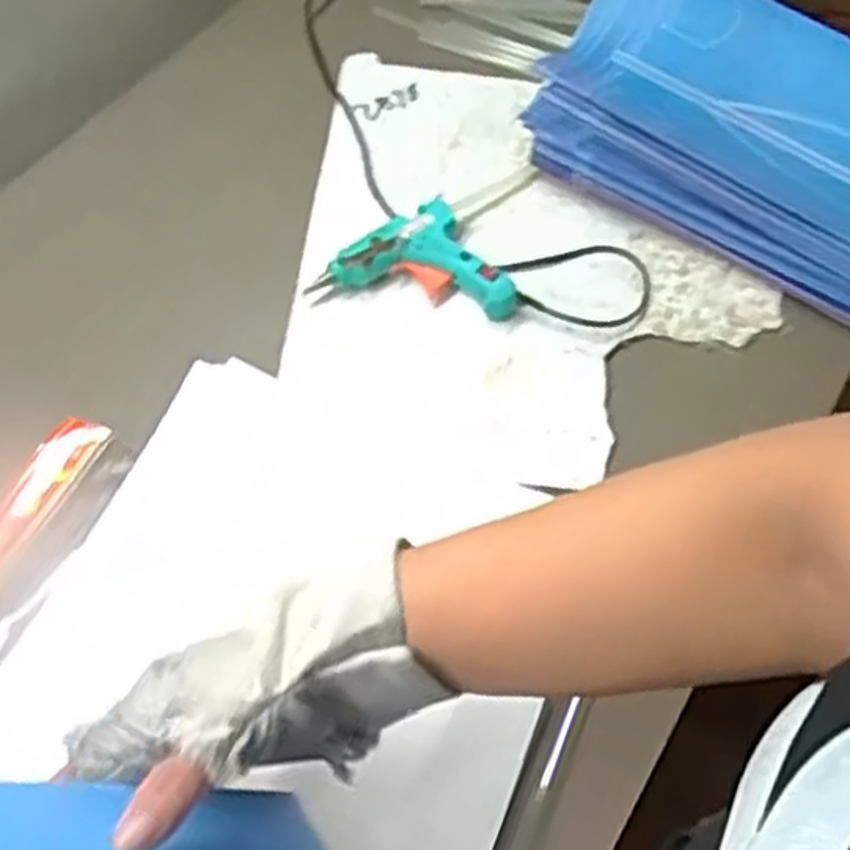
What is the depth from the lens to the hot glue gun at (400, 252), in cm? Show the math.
Opposite edges: (326, 267), (520, 299)
Physical size across the line of sight ≈ 13.8 cm
Size in pixels = √((520 − 326)² + (299 − 267)²) = 197 px
Focal length ≈ 1050 px
Distance = focal length × physical size ÷ size in pixels = 1050 × 13.8 ÷ 197 = 73.6 cm
